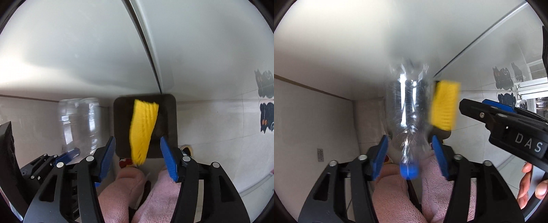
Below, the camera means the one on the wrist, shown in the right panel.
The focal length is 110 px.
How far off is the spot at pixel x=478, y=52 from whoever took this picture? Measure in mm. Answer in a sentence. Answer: Its depth is about 153 mm.
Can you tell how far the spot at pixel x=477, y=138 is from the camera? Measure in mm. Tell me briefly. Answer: Depth: 746 mm.
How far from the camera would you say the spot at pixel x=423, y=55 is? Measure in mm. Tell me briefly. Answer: Roughly 174 mm from the viewpoint.
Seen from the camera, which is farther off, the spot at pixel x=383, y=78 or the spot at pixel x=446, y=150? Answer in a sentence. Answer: The spot at pixel x=383, y=78 sits farther back.
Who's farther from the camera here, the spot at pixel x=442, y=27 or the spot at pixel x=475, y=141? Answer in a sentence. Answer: The spot at pixel x=475, y=141, it's more distant.
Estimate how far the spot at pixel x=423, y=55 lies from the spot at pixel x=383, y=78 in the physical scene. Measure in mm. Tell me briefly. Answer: Best guess: 145 mm.
